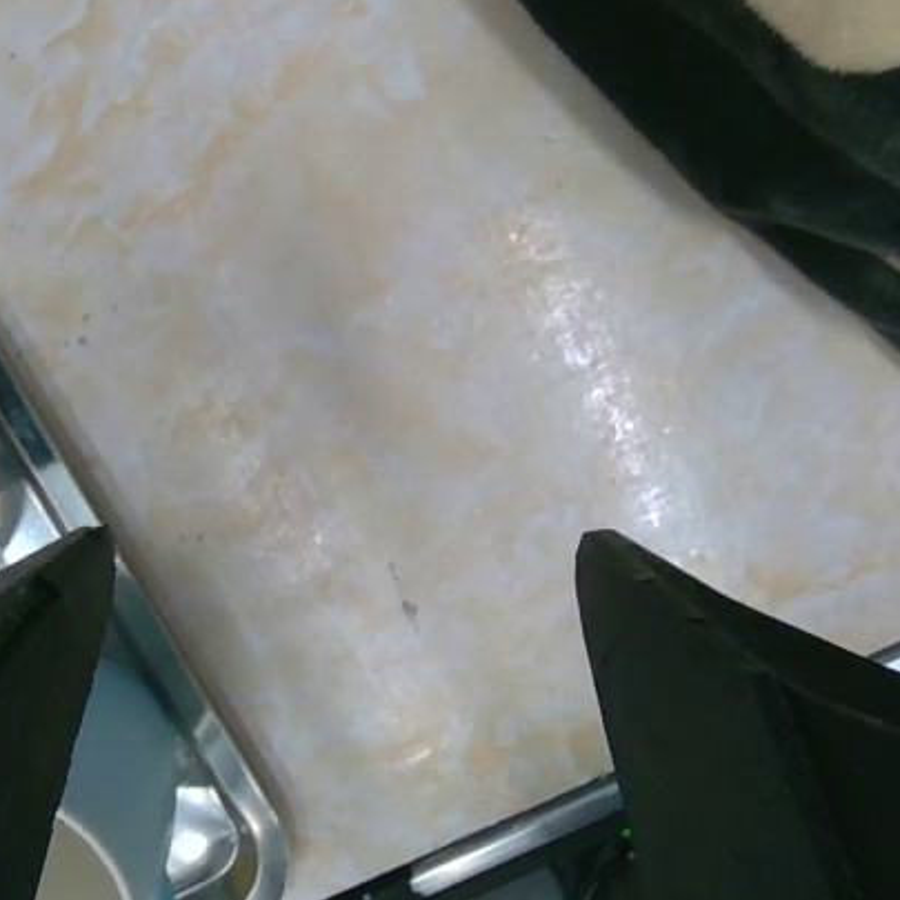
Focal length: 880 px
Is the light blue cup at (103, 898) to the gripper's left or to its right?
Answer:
Left.
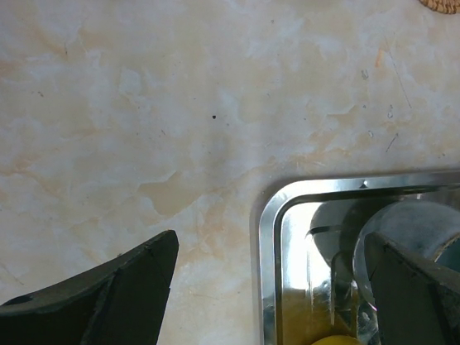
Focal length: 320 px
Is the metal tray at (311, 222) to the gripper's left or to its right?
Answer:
Right.
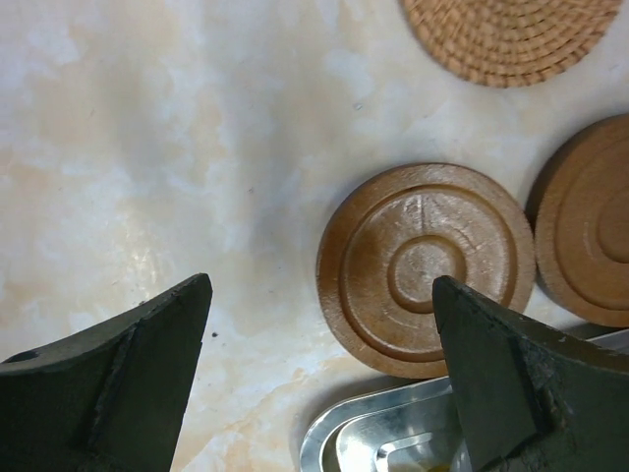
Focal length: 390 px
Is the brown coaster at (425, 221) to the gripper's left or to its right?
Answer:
Right.
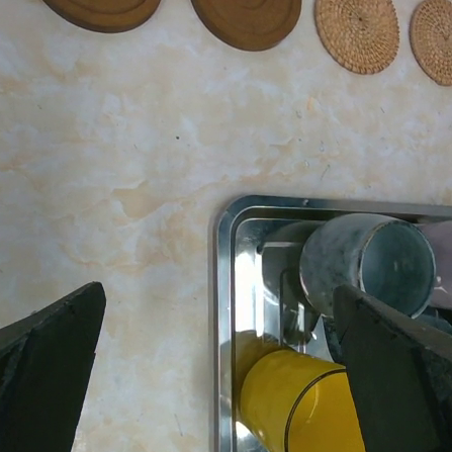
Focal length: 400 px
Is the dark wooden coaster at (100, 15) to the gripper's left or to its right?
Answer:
Left.
